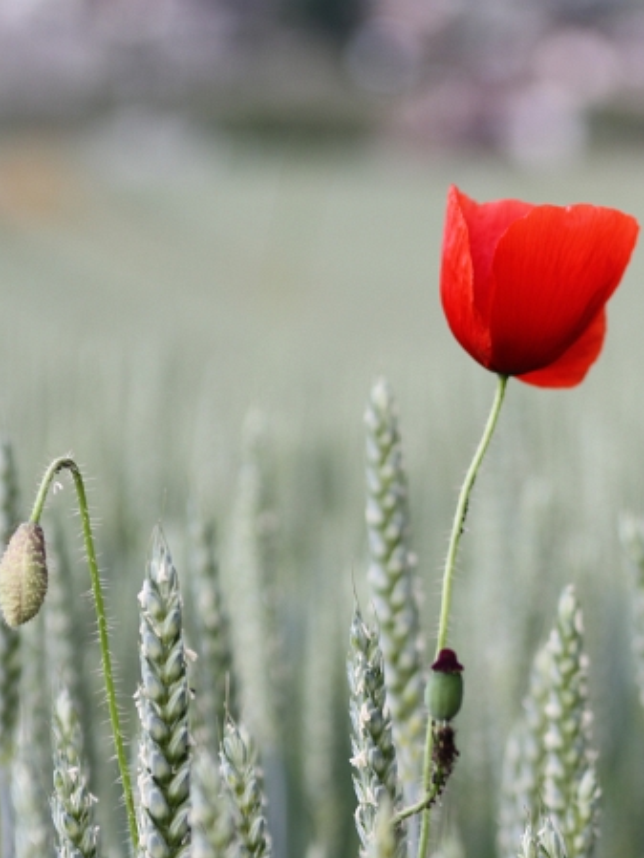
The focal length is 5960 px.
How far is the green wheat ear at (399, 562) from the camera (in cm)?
154.5
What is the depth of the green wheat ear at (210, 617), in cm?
160.7
